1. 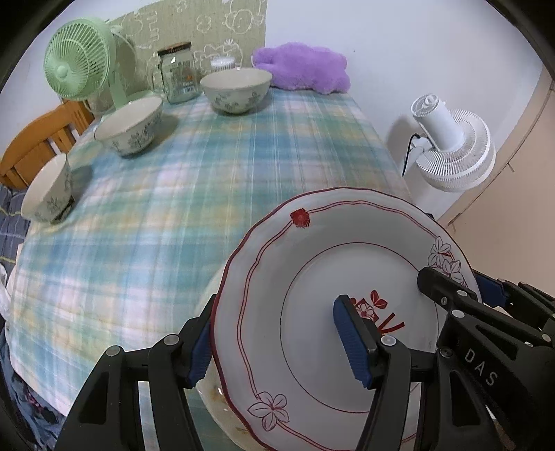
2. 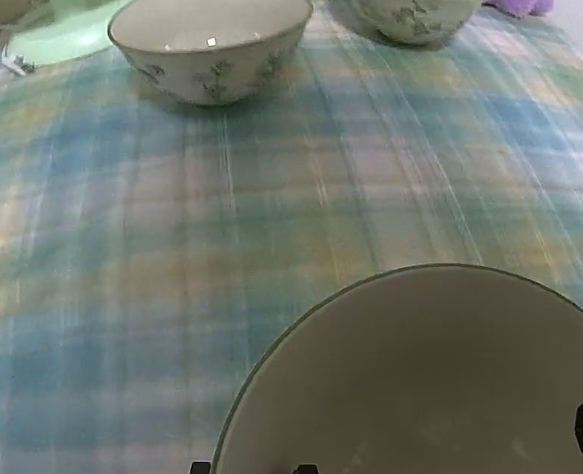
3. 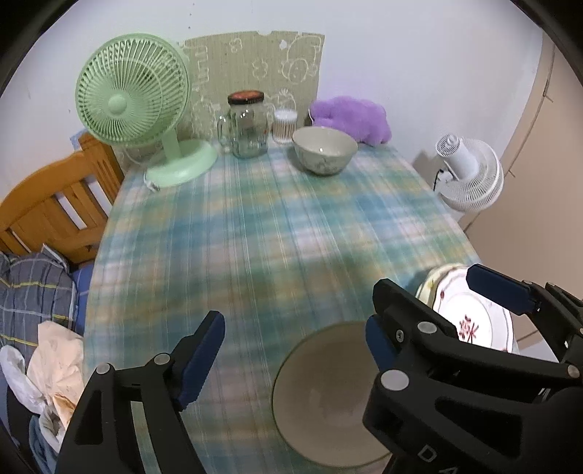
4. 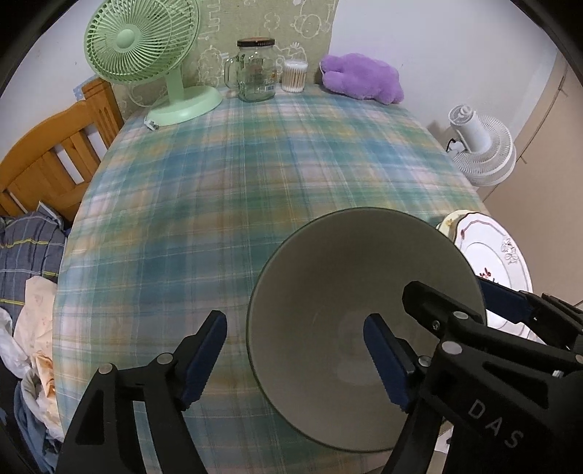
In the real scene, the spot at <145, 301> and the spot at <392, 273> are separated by 9 inches, point to point.
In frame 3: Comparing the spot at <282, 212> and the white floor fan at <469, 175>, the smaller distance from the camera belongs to the spot at <282, 212>.
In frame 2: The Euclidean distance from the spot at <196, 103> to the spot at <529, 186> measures 9 inches.
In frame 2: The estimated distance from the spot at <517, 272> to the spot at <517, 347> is 5 inches.
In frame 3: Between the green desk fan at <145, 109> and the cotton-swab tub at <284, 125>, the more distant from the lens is the cotton-swab tub.
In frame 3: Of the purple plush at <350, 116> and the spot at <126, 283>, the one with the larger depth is the purple plush at <350, 116>.
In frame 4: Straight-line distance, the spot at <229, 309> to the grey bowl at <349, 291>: 4 inches.
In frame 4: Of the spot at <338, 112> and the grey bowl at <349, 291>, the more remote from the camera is the spot at <338, 112>.
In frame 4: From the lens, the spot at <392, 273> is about 5 inches away.
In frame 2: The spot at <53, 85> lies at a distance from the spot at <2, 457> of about 12 inches.
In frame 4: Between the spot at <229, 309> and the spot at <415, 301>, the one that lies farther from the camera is the spot at <229, 309>.
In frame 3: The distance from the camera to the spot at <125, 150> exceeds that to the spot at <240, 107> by 3 inches.
